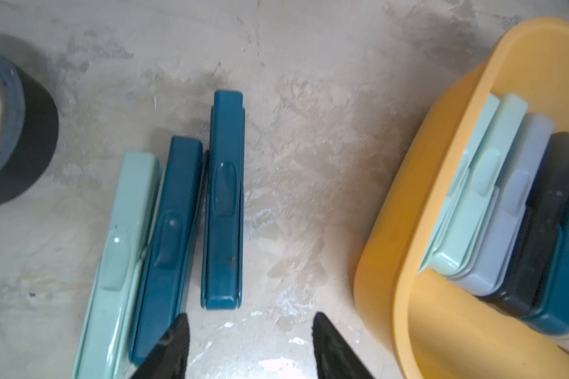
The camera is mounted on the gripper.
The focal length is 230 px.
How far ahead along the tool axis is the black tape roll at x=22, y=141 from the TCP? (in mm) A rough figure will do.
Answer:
~85 millimeters
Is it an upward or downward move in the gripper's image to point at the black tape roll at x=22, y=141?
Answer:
Up
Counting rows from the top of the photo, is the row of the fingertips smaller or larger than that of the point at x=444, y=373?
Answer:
Smaller
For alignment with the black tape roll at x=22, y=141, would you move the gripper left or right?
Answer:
Left
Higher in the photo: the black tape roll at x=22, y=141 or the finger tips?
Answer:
The black tape roll at x=22, y=141
